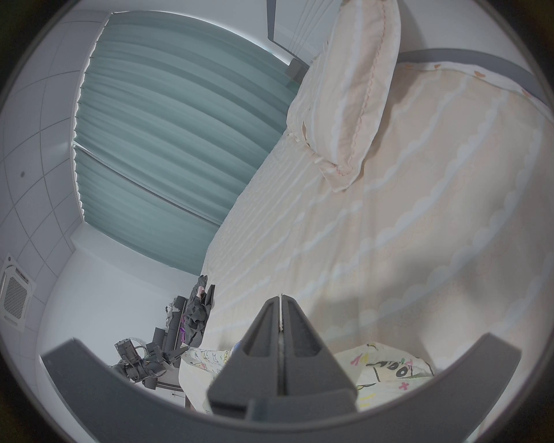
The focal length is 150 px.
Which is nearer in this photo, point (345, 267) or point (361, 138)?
point (345, 267)

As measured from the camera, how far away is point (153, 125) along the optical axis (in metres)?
1.00

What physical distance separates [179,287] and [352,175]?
314.4 cm

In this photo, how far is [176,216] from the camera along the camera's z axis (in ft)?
5.45

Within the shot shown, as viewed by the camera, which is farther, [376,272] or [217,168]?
[217,168]

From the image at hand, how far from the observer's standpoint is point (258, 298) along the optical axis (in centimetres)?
32.7

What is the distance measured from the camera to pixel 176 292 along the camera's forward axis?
89.34 inches

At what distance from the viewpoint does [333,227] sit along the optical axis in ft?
0.77

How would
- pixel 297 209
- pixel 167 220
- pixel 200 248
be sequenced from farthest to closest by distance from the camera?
1. pixel 200 248
2. pixel 167 220
3. pixel 297 209

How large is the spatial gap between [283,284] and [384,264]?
185mm

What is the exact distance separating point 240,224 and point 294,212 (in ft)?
1.68

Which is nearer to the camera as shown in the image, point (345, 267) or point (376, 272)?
point (376, 272)

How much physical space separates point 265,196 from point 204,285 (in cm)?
78.3

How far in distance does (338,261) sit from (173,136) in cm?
164.7

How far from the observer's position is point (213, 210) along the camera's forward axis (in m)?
1.67

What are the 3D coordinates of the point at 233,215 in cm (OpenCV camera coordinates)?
(-33.6, -5.0, 113.5)

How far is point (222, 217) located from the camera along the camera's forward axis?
1.73 meters

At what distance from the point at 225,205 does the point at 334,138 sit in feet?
5.08

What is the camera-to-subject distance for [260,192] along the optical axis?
2.369 feet

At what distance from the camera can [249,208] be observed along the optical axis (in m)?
0.78

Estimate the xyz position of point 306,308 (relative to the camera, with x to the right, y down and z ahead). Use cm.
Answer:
(4.6, 13.1, 20.4)

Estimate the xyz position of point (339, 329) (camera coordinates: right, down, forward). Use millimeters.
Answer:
(76, 130, 148)

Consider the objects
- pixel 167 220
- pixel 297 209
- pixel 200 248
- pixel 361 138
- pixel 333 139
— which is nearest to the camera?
pixel 361 138
